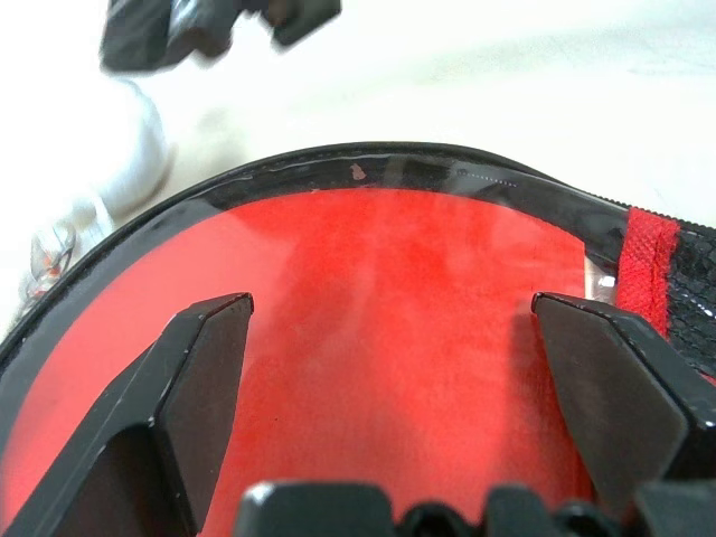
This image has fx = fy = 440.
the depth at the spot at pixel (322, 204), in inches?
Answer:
5.9
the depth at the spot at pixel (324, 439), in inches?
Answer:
3.9
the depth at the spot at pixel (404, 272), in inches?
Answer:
5.0
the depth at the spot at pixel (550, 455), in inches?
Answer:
3.5
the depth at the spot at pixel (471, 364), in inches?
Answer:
4.1
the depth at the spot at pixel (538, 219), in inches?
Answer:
5.0
